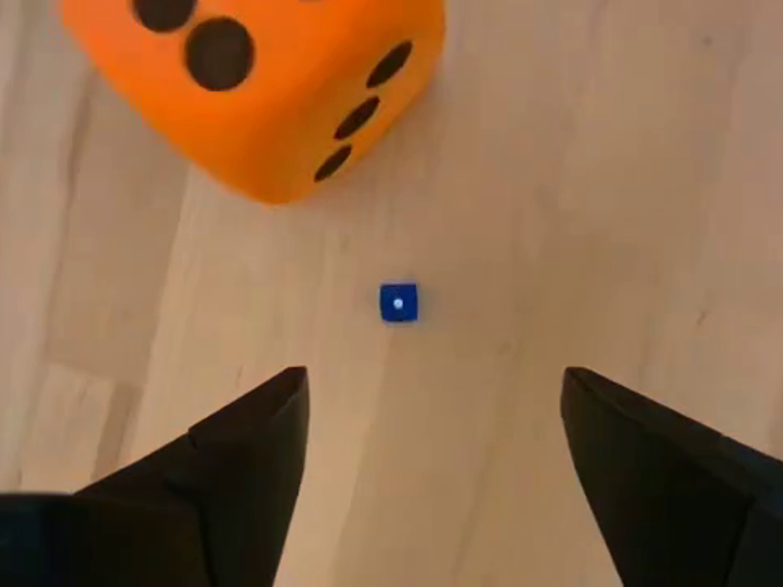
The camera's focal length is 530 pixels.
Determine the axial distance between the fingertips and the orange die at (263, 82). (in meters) 0.039 meters
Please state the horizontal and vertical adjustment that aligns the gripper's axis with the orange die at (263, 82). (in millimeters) left: 39 millimeters and up: 61 millimeters
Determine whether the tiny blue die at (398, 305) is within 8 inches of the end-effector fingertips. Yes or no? yes
